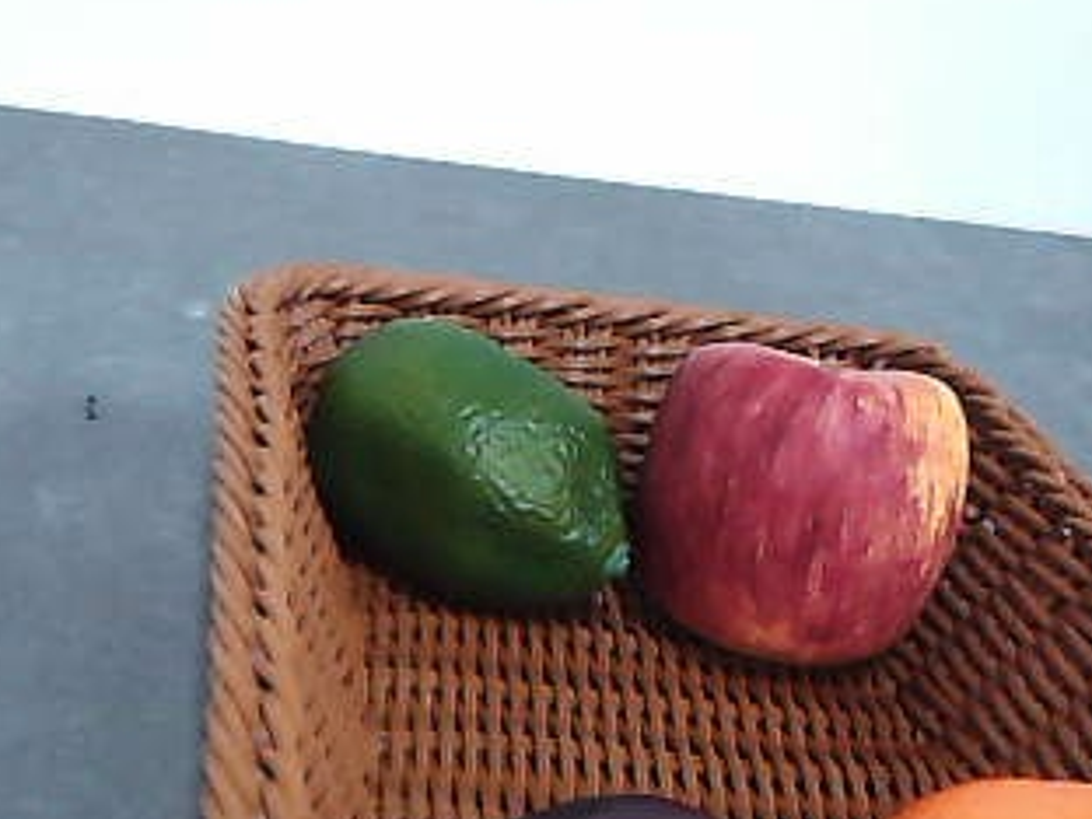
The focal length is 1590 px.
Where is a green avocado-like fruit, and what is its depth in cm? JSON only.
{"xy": [467, 470], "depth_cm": 35.1}
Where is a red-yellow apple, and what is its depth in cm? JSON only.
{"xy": [803, 488], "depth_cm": 33.6}
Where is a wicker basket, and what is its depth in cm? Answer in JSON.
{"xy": [390, 722], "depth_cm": 33.6}
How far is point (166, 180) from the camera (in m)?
0.638
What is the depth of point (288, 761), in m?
0.234
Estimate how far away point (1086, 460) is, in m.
0.536
